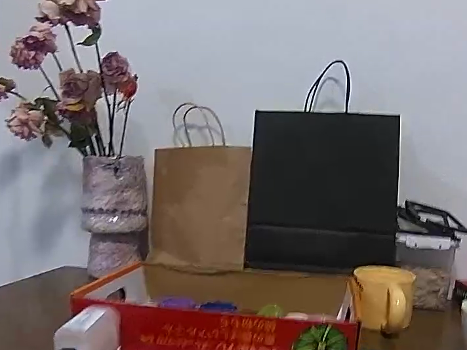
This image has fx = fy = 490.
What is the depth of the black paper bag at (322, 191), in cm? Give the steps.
Actual size: about 25.4 cm
Opposite edges: (248, 187), (397, 195)
Size in the image = sqrt((397 - 248)^2 + (195 - 187)^2) = 149 px
Depth = focal length * actual size / size in the image = 490 * 25.4 / 149 = 83.5 cm
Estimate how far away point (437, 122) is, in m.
0.839
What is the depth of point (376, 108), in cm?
86.9
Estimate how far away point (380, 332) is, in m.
0.665
